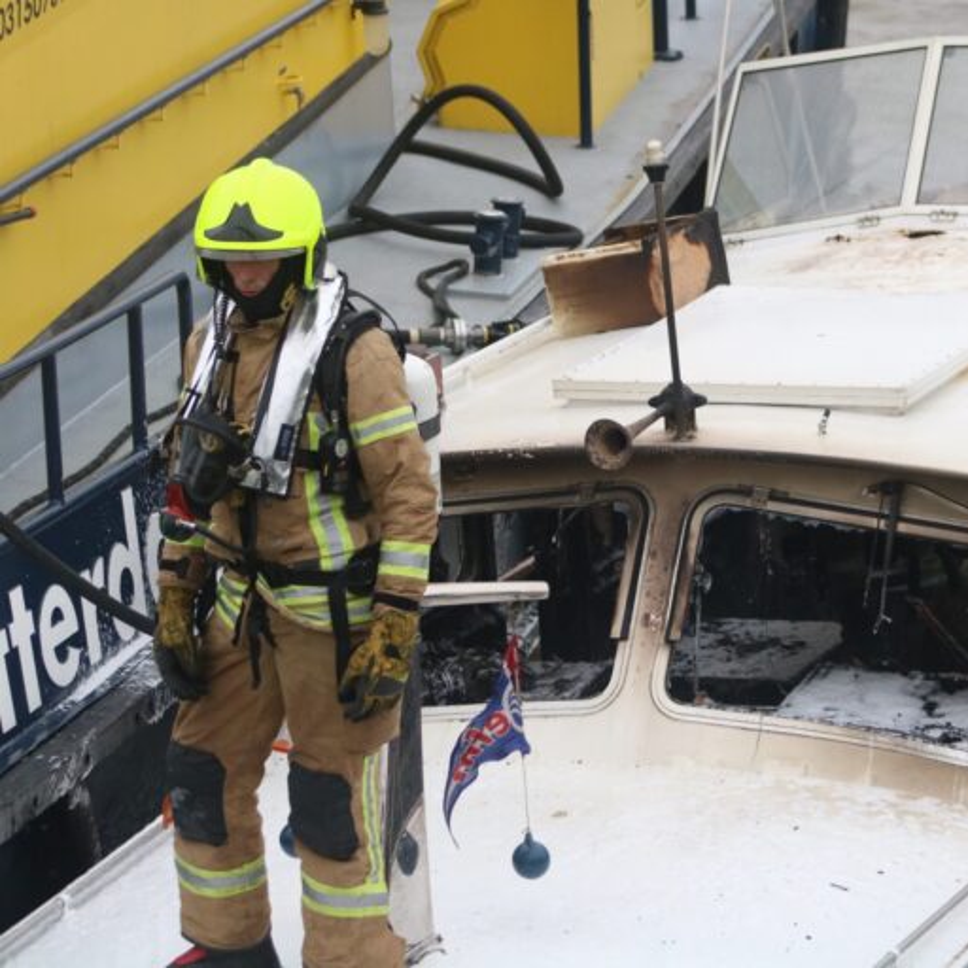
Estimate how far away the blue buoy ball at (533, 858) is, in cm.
971.9
